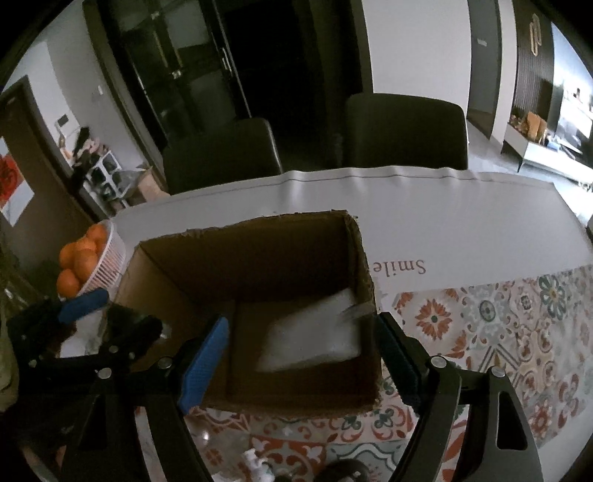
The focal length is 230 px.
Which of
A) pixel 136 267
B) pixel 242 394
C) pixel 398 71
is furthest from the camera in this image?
pixel 398 71

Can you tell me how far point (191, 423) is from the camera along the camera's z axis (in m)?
0.20

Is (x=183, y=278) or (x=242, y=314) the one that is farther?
(x=242, y=314)

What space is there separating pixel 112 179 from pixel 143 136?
17.29 inches

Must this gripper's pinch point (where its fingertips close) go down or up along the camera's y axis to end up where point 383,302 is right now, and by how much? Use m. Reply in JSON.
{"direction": "down", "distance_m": 0.025}

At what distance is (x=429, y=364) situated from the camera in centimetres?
6.6

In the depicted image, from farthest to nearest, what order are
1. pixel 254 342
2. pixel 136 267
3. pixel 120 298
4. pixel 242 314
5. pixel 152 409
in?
1. pixel 242 314
2. pixel 254 342
3. pixel 136 267
4. pixel 120 298
5. pixel 152 409

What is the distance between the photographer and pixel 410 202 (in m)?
0.38

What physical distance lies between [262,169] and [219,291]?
359 mm

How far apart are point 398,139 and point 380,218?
13.56 inches

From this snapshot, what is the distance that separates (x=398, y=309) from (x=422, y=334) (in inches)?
1.88

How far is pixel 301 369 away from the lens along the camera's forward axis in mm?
247

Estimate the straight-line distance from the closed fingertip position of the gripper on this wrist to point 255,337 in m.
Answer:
0.18

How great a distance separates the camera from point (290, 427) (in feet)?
0.69

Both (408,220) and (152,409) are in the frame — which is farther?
(408,220)

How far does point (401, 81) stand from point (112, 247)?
138.1 centimetres

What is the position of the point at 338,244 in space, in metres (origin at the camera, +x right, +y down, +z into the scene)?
(0.034, -0.010, 0.204)

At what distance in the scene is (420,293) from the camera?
27.7 cm

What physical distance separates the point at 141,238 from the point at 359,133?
647 millimetres

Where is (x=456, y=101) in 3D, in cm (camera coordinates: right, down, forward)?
(89.9, -88.7, 85.1)

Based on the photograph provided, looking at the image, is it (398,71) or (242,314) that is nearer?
(242,314)

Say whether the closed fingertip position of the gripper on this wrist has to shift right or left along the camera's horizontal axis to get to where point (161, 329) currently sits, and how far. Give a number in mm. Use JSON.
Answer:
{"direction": "left", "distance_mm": 98}

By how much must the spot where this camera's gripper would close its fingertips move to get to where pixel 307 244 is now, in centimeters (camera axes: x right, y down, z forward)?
(0.6, -4.6, 7.7)

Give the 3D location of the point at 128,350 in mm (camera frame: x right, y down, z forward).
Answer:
(-100, 56, 96)

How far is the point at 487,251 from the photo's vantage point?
0.28m

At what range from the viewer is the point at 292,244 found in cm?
20.6

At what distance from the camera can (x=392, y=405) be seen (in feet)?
0.67
